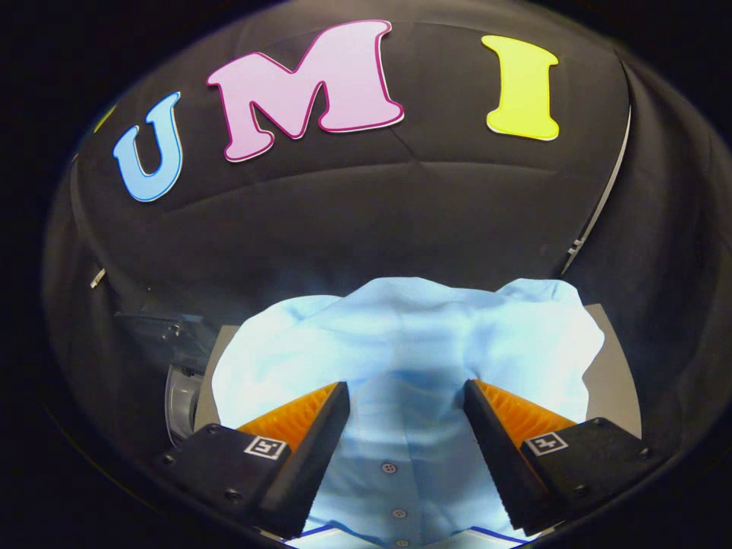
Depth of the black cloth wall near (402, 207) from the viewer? It's 48.6 cm away.
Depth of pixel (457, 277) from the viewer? It's 64.9 cm away.
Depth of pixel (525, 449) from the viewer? It's 5.3 cm away.
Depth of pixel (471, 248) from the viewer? It's 56.2 cm away.
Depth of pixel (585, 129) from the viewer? It's 26.0 cm away.
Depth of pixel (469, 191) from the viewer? It's 43.9 cm away.
